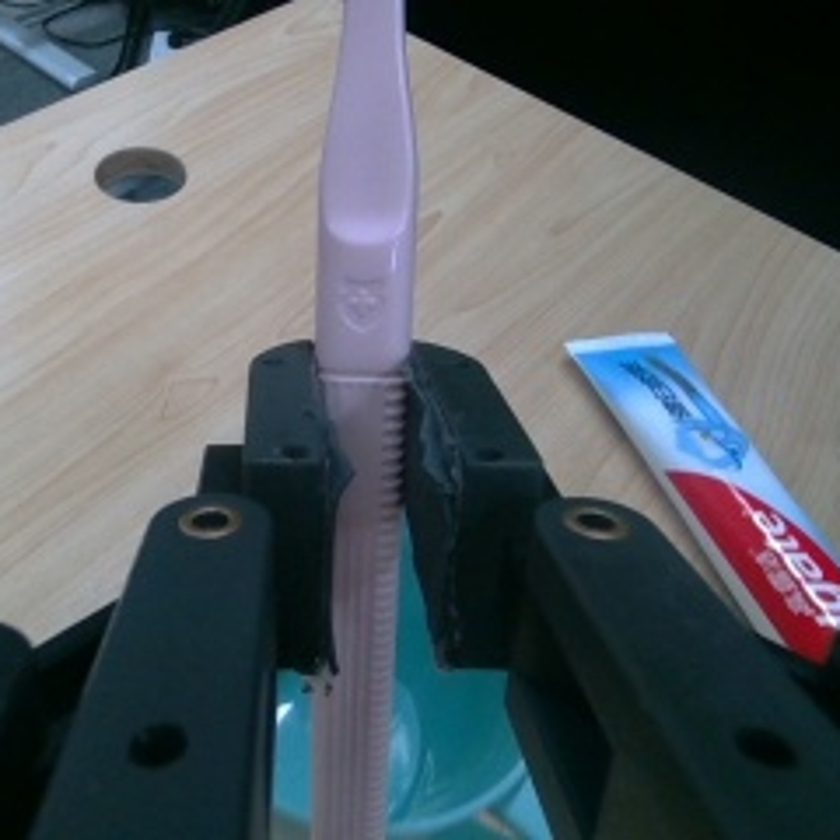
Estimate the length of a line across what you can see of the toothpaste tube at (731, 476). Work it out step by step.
Actual size: about 3.8 cm
Edges: (683, 511), (759, 456)
Apparent size = sqrt((759 - 683)^2 + (511 - 456)^2) = 94 px
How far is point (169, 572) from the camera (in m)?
0.068
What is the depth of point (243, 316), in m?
0.354
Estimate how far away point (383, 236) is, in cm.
8.8
